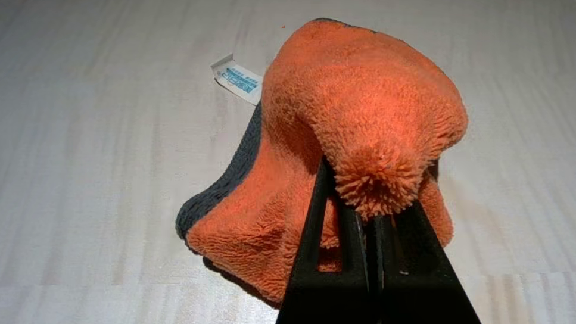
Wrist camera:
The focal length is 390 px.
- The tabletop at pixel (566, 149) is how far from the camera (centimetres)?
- 21.1 cm
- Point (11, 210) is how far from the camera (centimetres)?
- 21.0 cm
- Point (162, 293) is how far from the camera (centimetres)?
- 18.4 cm
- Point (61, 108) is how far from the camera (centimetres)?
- 24.3 cm
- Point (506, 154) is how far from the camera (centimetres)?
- 21.2 cm
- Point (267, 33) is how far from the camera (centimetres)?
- 26.9 cm
